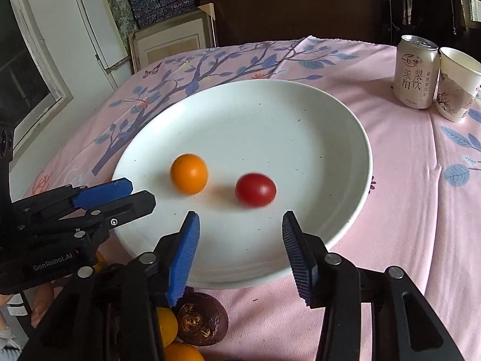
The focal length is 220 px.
The real width of the big orange seen at (189, 173) is roughly 1.4 inches.
The true width of the red cherry tomato is 1.3 inches.
Between the yellow round fruit seen at (167, 320) and the white oval plate, the one lying at greater depth is the white oval plate.
